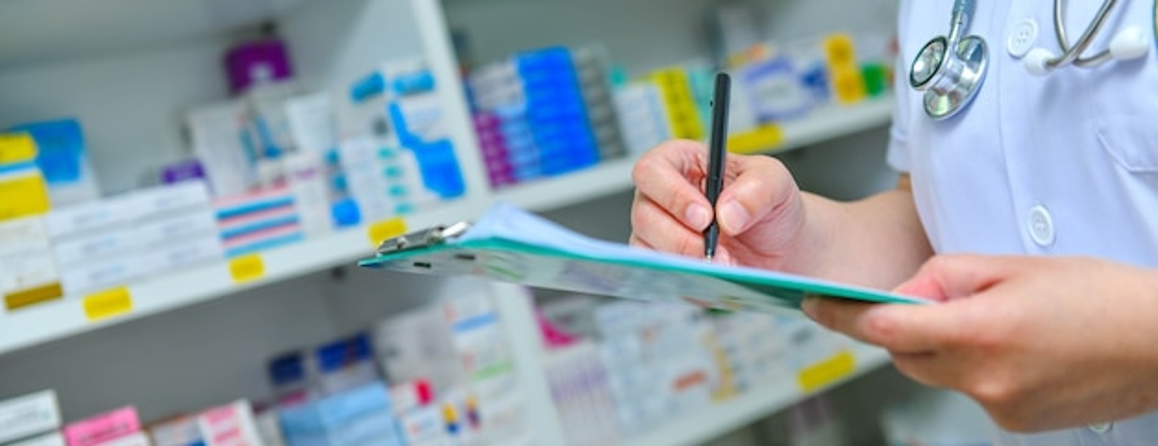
**What distance is the clipboard from the camera at, in cm? Answer in JSON.**
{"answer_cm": 83.0}

**Tell me how wide the stethoscope chest piece is. Use cm. Answer in JSON.**
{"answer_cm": 4.0}

**Distance, the stethoscope chest piece at (949, 74) to the pen at (716, 160), in cm? Answer in JSON.**
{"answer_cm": 14.2}

**Tell me the actual length of the clipboard. Use cm. Answer in JSON.**
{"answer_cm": 26.6}

**Find the depth of the pen at (716, 160). Use cm. Answer in JSON.**
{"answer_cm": 101.8}

